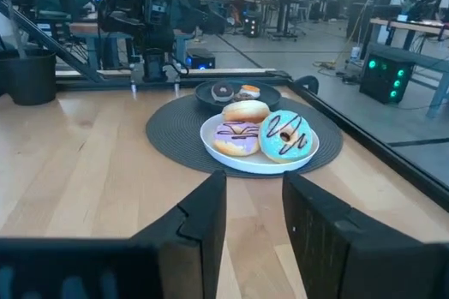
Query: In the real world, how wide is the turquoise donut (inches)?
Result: Approximately 3.1 inches
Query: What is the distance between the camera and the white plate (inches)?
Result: Approximately 15.1 inches
